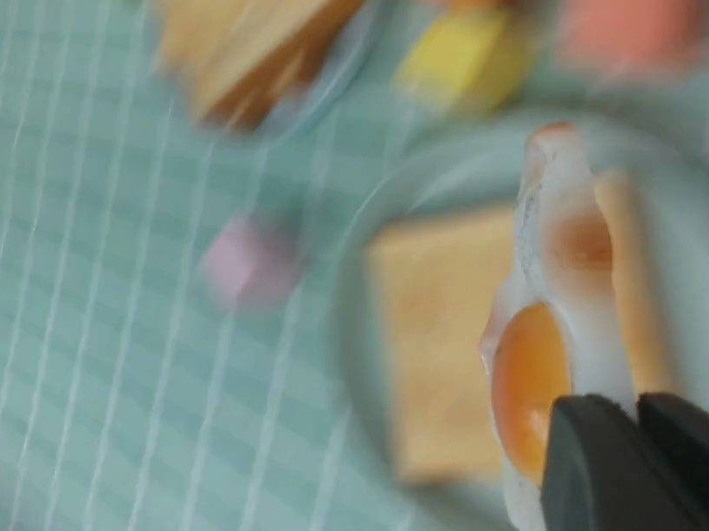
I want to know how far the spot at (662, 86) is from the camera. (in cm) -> roughly 30.6 centimeters
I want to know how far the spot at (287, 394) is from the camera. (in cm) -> roughly 42.1 centimeters
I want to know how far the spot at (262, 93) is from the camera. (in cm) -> roughly 40.1 centimeters
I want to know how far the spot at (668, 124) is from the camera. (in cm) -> roughly 30.2 centimeters
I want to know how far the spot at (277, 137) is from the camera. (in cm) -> roughly 43.7 centimeters
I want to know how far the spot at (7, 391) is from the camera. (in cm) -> roughly 62.6 centimeters
